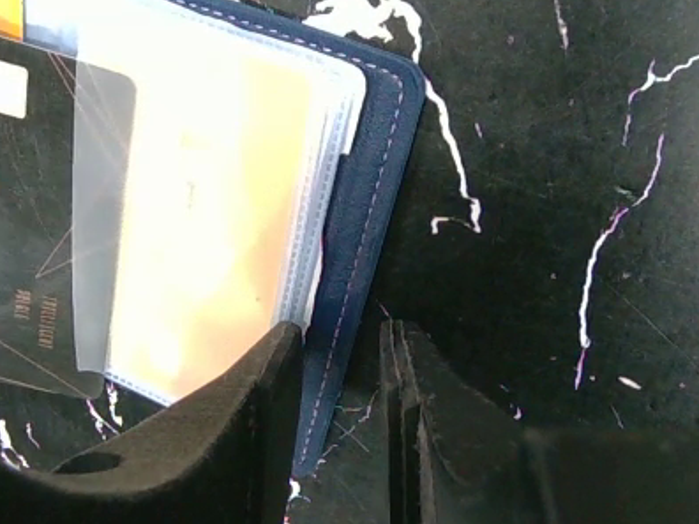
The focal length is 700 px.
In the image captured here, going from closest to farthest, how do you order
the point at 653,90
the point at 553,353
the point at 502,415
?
1. the point at 502,415
2. the point at 653,90
3. the point at 553,353

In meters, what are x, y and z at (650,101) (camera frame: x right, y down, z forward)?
(0.050, -0.027, 0.114)

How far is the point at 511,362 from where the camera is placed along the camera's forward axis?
0.473 feet

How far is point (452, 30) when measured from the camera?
0.12m

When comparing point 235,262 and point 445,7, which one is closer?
point 445,7

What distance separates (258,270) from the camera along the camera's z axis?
14.7cm

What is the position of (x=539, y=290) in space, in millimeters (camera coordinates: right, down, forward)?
(37, 6, 135)

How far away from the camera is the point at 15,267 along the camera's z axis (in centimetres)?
16.1

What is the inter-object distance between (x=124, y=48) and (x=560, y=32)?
0.275 feet

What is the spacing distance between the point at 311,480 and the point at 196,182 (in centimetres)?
8.5

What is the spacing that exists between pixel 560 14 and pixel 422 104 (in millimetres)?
29

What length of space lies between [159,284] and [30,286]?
32 mm

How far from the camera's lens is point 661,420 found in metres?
0.14

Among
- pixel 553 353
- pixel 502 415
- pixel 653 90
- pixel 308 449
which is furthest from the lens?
pixel 308 449

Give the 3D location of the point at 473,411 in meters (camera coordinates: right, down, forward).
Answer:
(0.017, 0.020, 0.092)

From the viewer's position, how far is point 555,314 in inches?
5.36

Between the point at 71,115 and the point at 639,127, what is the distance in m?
0.11

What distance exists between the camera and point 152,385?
171mm

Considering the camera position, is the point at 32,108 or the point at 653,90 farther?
the point at 32,108

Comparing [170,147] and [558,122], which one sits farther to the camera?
[170,147]

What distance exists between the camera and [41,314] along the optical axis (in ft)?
0.55

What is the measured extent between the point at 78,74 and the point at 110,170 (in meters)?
0.02

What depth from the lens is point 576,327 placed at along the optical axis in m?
0.14
